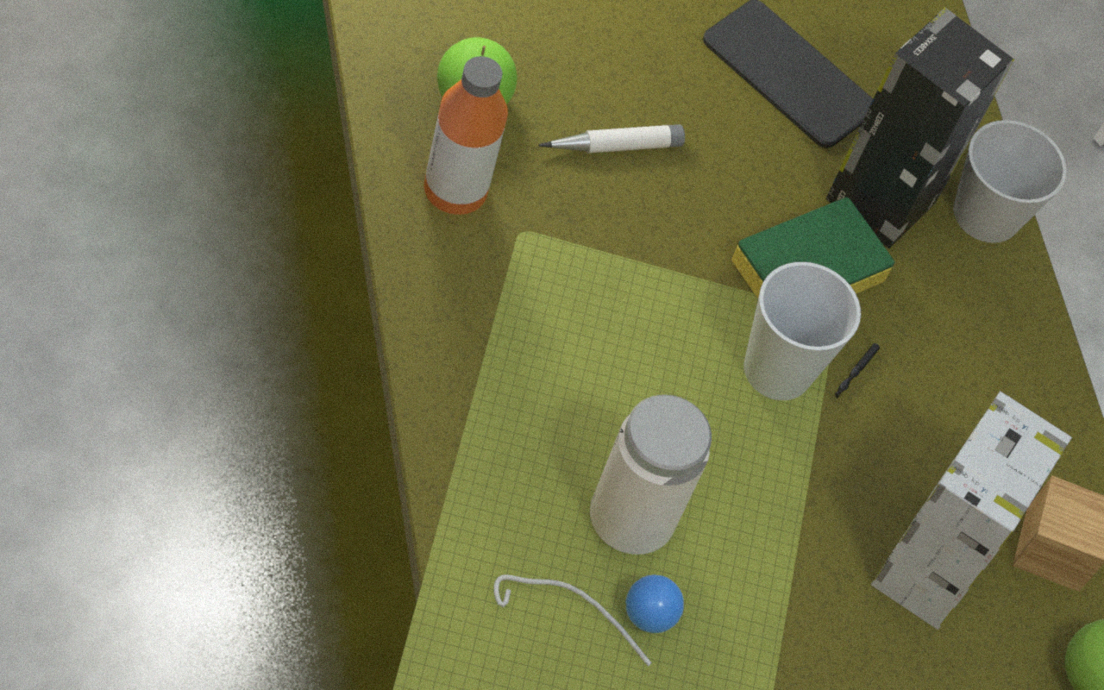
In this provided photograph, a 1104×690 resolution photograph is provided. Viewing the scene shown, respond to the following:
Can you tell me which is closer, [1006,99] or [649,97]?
[649,97]

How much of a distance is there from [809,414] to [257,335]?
0.894m

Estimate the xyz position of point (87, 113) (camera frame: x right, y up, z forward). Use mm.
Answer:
(-544, 271, 2615)

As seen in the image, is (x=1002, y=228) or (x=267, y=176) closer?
(x=1002, y=228)

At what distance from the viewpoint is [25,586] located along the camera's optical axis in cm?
229.4

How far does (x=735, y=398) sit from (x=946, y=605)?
0.785ft

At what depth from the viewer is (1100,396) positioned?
8.704 ft

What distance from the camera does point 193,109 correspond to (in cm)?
264.5

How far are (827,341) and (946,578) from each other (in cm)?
22.6

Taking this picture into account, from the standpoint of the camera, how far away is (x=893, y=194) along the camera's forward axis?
184.0cm

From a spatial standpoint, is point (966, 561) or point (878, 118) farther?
point (878, 118)

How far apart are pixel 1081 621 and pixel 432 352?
1.790ft

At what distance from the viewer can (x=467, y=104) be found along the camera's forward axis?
5.659 feet

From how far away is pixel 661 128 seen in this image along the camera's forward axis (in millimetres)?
1888

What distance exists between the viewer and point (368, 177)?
1833 millimetres

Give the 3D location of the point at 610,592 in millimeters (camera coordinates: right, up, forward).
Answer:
(44, -185, 1671)

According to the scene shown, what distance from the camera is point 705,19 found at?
1.986 meters
